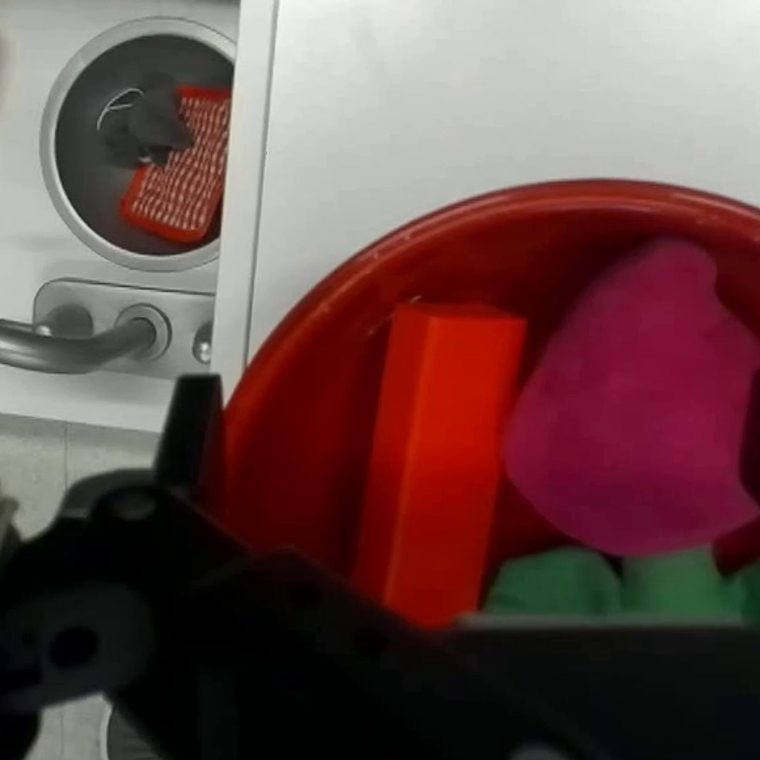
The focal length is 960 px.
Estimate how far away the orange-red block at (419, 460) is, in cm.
22.2
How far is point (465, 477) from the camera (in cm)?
21.9
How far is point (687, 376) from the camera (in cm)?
19.9
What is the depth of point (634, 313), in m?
0.198
